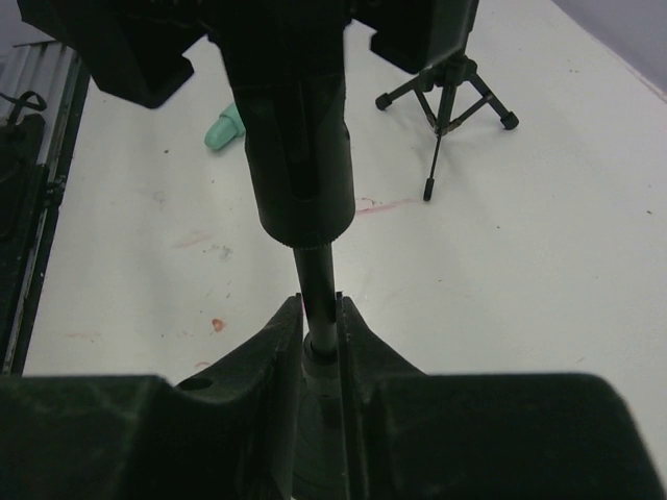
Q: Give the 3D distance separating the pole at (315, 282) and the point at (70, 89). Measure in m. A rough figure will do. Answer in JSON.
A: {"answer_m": 0.60}
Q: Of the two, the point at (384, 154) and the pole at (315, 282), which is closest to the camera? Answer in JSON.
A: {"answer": "pole at (315, 282)"}
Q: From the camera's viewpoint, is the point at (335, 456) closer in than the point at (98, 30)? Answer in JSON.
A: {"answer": false}
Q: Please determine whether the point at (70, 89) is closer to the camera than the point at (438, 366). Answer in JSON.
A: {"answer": false}
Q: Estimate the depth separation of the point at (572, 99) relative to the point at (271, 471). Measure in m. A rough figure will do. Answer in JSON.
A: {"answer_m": 0.43}
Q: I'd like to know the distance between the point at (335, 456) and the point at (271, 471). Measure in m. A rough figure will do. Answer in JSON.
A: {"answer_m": 0.22}
